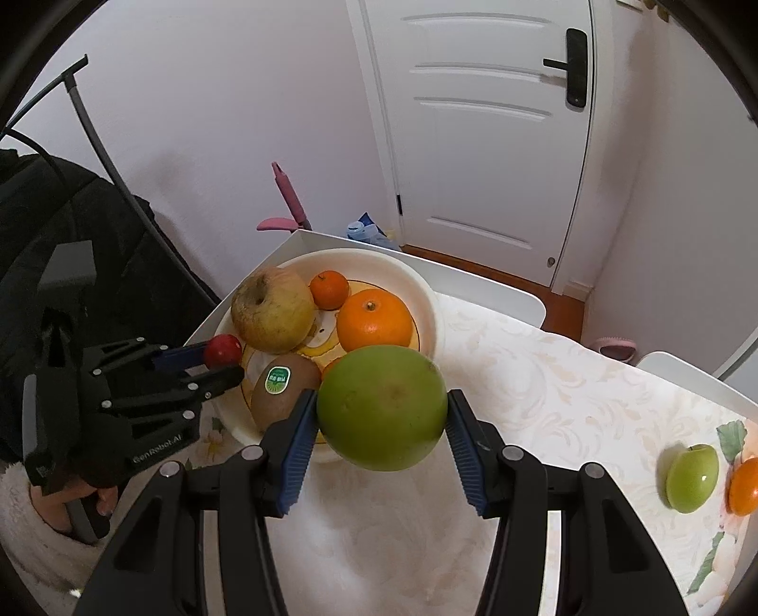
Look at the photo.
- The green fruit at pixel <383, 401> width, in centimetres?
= 4.8
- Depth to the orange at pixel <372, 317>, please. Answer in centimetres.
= 19.7
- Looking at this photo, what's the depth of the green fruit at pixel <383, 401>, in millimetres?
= 96
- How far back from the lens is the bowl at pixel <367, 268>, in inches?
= 10.3
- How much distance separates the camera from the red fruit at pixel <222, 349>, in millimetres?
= 187
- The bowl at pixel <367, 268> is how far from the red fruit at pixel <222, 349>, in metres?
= 0.145
